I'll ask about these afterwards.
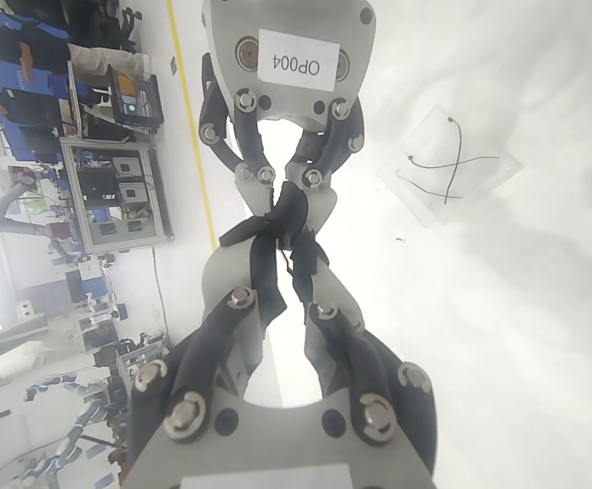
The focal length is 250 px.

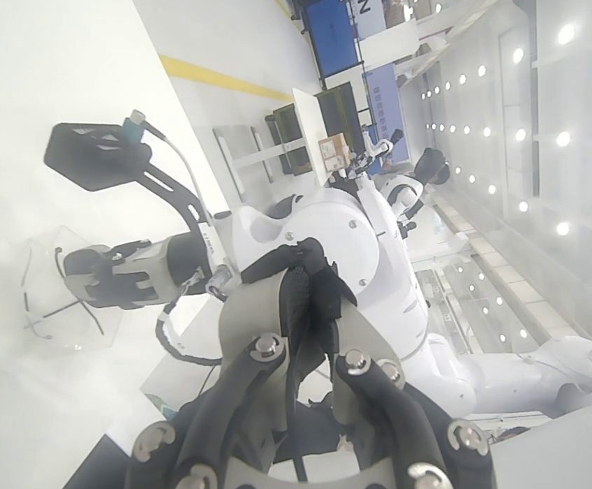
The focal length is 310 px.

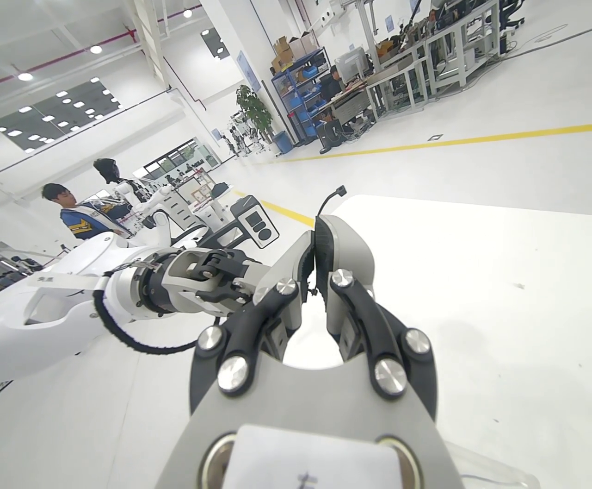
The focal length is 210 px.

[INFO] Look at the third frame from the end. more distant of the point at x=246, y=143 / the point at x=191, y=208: the point at x=191, y=208
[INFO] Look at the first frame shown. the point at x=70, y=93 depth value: 2.45 m
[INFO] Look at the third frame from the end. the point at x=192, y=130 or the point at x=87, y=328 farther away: the point at x=87, y=328
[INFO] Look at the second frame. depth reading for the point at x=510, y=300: 5.25 m
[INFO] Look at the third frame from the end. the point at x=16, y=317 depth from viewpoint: 3.81 m
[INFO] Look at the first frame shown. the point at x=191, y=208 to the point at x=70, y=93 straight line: 1.70 m
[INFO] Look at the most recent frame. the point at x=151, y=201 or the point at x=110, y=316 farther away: the point at x=151, y=201
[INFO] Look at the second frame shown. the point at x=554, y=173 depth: 4.69 m
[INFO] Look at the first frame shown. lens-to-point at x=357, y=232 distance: 0.41 m
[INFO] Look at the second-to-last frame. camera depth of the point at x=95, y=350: 0.35 m
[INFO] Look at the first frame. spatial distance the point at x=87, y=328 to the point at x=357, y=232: 5.66 m
